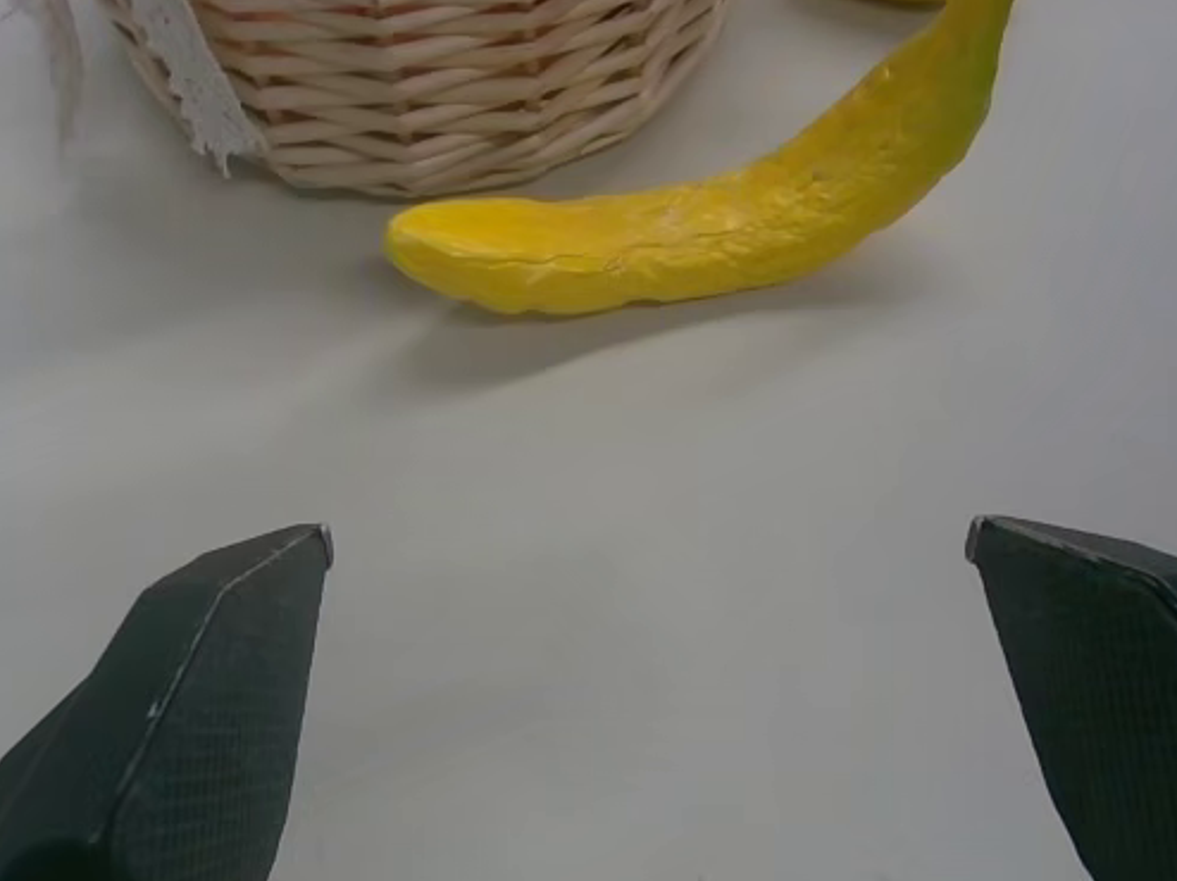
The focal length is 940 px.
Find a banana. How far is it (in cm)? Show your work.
Location: (739, 208)
Opposite edges: (479, 309), (1005, 33)
Apparent size = sqrt((1005 - 479)^2 + (309 - 33)^2) = 594 px
Actual size ≈ 13.2 cm
Distance = focal length * actual size / apparent size = 940 * 13.2 / 594 = 20.9 cm
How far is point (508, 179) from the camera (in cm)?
26.5
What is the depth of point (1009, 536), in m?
0.10
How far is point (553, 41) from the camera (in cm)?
23.1
